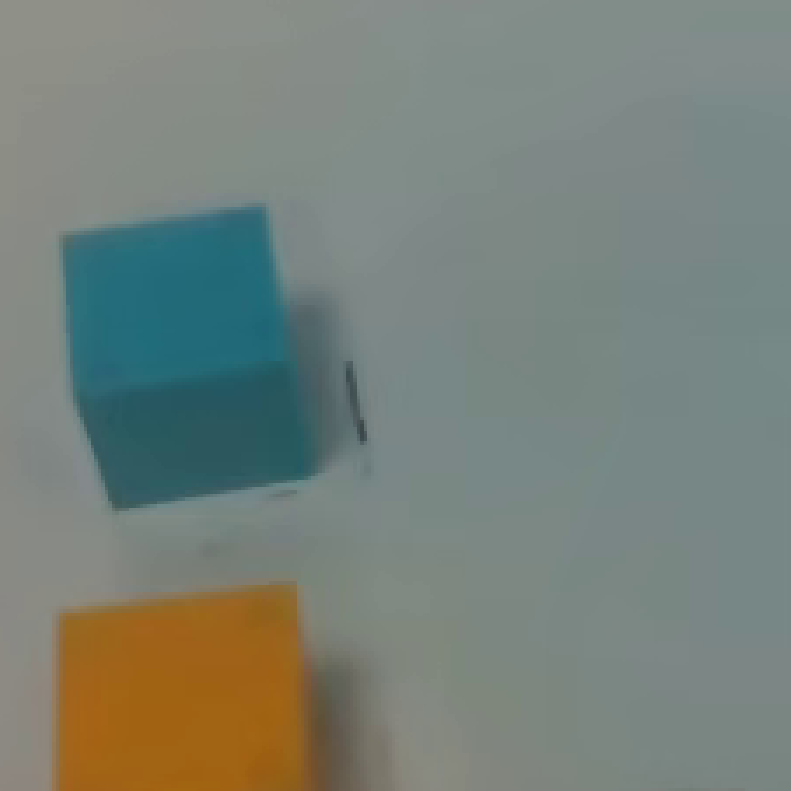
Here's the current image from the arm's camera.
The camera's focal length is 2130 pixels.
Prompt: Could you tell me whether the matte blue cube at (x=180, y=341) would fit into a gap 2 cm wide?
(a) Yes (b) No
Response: (b)

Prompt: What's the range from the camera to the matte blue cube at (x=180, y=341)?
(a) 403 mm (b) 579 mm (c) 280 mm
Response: (a)

